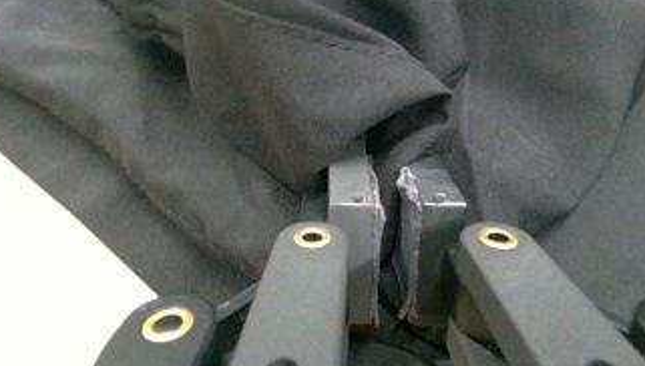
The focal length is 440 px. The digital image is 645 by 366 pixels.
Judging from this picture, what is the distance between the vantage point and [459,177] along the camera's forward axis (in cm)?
11.2

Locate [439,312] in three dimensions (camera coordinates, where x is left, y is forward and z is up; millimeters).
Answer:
(-23, 87, -26)

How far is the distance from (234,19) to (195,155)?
49 mm

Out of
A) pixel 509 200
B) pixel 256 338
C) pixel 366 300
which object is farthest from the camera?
pixel 509 200

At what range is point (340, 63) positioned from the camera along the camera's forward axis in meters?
0.096

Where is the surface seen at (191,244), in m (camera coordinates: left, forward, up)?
(0.037, 0.124, -0.017)

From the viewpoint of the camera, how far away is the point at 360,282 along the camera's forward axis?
0.086 m

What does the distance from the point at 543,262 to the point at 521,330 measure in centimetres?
1.7

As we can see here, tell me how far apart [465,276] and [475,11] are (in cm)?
11.0

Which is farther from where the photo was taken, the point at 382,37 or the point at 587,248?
the point at 587,248

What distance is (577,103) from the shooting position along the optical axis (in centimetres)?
15.1

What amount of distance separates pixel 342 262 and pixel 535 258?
30 millimetres

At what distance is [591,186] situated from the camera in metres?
0.156

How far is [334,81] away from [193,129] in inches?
2.44

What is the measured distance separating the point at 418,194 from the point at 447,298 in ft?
0.067

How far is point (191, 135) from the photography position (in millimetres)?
138

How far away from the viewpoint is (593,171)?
15.4 centimetres

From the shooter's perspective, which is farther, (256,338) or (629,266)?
(629,266)

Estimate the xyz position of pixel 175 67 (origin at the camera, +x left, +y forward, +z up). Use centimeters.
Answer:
(5.4, 15.9, 4.2)

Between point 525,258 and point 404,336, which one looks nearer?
point 525,258

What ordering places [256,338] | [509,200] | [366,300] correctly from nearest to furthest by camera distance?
[256,338] < [366,300] < [509,200]

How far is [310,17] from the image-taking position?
3.72 inches

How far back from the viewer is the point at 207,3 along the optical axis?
0.323ft
